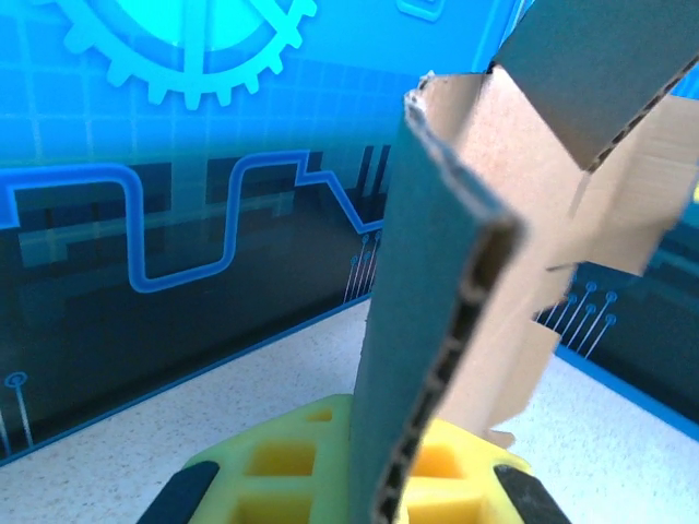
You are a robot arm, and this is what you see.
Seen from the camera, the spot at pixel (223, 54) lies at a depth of 41 cm.
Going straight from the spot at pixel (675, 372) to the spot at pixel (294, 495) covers 89 cm.
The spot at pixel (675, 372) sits 72 cm from the camera.
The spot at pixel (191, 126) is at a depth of 42 cm.
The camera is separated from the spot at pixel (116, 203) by 40 cm.
